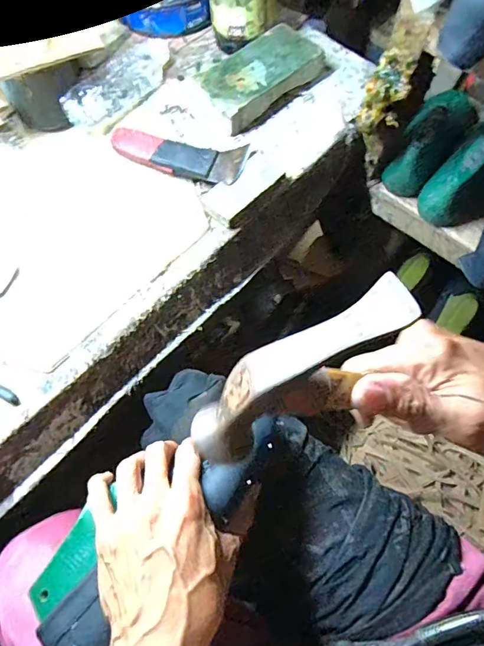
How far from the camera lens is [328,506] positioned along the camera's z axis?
1.336 feet

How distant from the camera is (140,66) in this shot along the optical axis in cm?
61.4

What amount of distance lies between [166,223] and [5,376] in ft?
0.816

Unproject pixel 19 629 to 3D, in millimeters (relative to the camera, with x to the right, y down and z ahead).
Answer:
(-202, 278, 391)

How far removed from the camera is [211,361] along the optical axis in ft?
3.358

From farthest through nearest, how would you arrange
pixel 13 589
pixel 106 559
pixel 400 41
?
pixel 400 41, pixel 13 589, pixel 106 559

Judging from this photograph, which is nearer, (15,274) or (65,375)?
(65,375)

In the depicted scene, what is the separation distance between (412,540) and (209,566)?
0.209 metres

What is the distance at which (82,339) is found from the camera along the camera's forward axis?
465 mm

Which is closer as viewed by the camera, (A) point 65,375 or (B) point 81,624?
(B) point 81,624

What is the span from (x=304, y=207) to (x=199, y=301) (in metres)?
0.219

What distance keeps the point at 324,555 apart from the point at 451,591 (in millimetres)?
114

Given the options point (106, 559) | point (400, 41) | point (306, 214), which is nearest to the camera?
point (106, 559)

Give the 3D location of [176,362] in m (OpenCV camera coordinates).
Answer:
(-0.147, 0.090, 0.972)

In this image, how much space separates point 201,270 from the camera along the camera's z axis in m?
0.511

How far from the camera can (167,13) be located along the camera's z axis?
25.52 inches

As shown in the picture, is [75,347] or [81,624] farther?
[75,347]

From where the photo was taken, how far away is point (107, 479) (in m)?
0.373

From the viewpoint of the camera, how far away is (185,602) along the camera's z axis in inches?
11.35

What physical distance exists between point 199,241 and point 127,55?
0.312 m

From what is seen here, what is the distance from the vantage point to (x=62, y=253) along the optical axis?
1.700 feet

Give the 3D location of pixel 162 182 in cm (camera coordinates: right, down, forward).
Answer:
(-10.2, -17.9, 55.3)

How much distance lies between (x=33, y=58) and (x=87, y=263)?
0.807 feet
